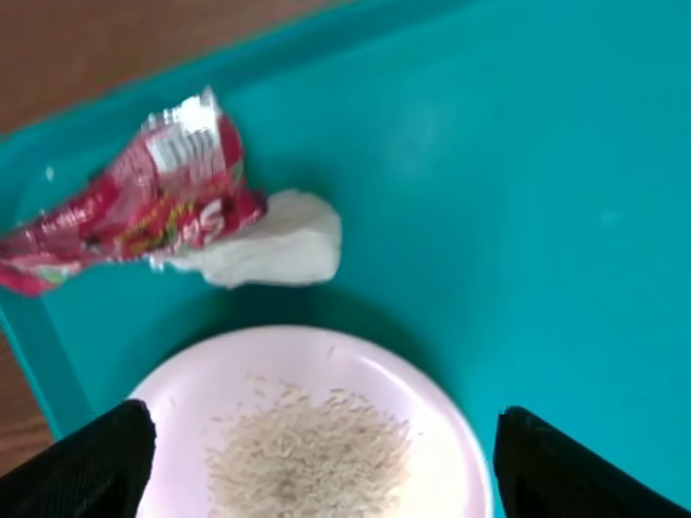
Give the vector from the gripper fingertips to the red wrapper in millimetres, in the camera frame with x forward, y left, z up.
[97, 64, 58]
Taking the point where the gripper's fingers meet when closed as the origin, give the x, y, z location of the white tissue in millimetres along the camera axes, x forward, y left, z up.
[90, 16, 37]
